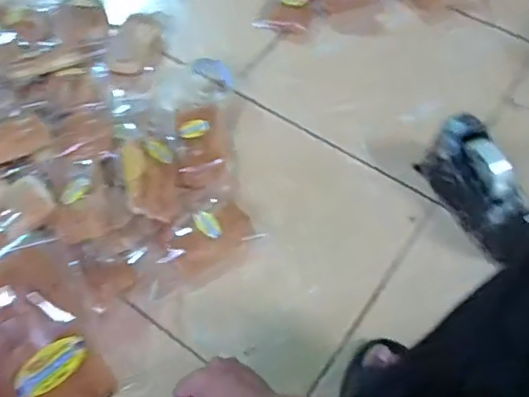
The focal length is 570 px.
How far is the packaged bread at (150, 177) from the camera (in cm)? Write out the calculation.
Opposite edges: (139, 141), (148, 217)
Physical size ≈ 11.6 cm
Apparent size = √((148 - 139)² + (217 - 141)²) = 77 px
Distance from the camera = focal length · physical size / apparent size = 570 · 11.6 / 77 = 85.9 cm
